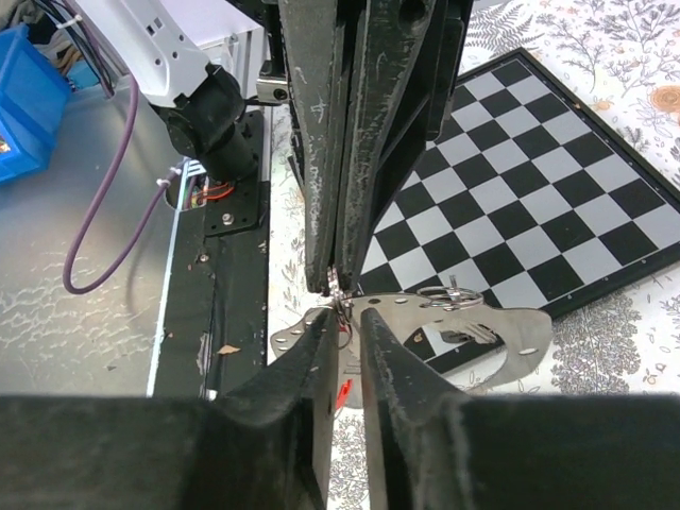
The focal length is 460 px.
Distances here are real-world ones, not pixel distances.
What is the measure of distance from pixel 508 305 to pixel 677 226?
0.535 feet

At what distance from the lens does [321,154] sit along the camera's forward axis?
5.31 inches

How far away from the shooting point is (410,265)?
0.445 m

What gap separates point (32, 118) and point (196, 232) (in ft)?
1.219

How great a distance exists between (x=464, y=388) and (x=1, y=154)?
28.20 inches

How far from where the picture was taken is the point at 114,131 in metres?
0.727

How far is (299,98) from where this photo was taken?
13.4 centimetres

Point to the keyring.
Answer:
[452,299]

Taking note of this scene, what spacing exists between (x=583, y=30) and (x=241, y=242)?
1.638 feet

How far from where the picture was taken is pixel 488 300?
1.328 feet

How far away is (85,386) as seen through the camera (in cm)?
49.9

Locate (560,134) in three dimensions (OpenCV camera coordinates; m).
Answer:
(0.230, -0.126, 0.473)

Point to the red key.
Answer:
(343, 392)

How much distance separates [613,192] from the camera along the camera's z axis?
0.424m

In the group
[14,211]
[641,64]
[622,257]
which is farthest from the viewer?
[14,211]

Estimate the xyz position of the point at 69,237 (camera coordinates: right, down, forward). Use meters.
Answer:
(-0.367, -0.024, 0.629)

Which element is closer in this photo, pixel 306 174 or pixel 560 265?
pixel 306 174

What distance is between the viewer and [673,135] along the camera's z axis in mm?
459

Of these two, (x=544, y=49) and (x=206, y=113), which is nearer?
(x=206, y=113)
